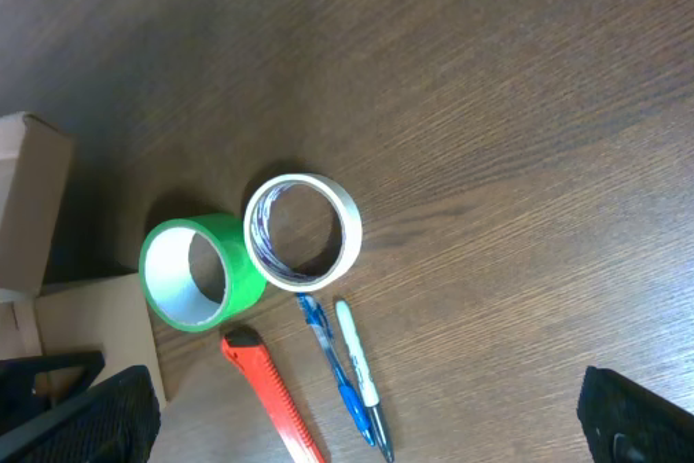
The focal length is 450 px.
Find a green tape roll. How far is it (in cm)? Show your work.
Pixel: (179, 301)
Edges: (177, 219), (220, 322)
Size in the image = √((220 − 177)² + (322 − 219)²) = 112 px
Physical size ≈ 8.5 cm
Distance from the camera = focal length × physical size ÷ size in the image = 450 × 8.5 ÷ 112 = 34.2 cm
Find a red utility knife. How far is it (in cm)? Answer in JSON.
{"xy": [243, 348], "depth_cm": 37.7}
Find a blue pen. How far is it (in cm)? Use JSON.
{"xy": [316, 322], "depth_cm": 36.2}
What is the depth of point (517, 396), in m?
0.326
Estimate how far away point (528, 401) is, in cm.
32.4
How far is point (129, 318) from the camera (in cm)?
41.1
